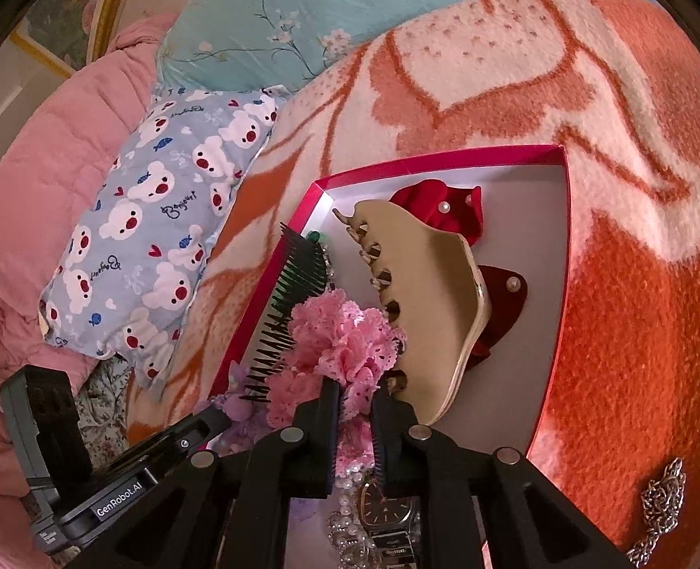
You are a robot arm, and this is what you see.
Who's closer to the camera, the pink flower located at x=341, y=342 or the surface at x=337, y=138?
The pink flower located at x=341, y=342

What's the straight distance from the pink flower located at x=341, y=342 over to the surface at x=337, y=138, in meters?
Roughly 0.275 m

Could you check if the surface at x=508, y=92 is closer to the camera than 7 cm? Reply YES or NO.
NO

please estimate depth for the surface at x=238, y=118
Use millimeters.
Roughly 409 mm

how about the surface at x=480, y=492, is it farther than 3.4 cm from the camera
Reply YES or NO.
YES

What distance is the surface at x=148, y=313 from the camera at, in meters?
Roughly 0.337 m

